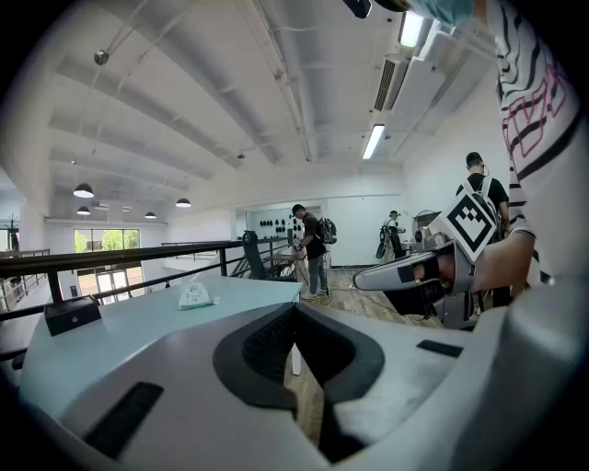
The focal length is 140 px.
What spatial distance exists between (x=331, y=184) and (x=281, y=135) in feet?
6.741

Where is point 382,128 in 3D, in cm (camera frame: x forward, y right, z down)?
(188.3, 159.4, -191.2)

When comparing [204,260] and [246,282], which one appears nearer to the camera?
[246,282]

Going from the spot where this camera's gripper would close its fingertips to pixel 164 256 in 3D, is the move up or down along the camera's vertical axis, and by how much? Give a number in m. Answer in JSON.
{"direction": "down", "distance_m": 0.103}

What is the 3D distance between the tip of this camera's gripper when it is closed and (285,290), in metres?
0.703

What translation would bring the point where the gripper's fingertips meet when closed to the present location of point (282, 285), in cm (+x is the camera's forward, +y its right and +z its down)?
(73.7, -8.0, 27.1)

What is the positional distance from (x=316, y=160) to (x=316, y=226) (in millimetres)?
3075

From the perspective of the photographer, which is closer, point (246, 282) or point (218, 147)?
point (246, 282)

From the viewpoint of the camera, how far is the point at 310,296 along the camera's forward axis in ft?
7.409

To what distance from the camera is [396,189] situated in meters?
3.636

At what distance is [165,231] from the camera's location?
5655 mm

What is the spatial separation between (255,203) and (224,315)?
458.7cm

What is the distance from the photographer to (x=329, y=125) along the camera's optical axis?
9.062ft

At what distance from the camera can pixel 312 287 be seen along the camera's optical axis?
7.478 ft

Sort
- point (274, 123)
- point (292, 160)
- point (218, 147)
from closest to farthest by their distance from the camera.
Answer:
point (274, 123), point (218, 147), point (292, 160)

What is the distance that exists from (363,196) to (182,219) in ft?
24.171

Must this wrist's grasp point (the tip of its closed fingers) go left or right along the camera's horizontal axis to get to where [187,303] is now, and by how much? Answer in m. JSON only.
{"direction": "left", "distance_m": 0.492}

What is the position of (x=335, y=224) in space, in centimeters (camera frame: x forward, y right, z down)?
(409.4, 126.6, -31.8)

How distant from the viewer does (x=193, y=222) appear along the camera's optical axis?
17.266 feet

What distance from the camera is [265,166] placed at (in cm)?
460.1

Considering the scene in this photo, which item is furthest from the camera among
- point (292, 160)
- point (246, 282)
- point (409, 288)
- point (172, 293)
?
point (292, 160)

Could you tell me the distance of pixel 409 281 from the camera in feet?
0.427

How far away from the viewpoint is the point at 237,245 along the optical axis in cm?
167.2

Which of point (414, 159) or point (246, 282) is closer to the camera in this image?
point (246, 282)

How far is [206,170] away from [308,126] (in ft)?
13.742

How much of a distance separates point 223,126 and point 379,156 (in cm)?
448.4

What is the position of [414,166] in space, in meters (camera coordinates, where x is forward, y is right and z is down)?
(2.908, 3.362, -1.908)
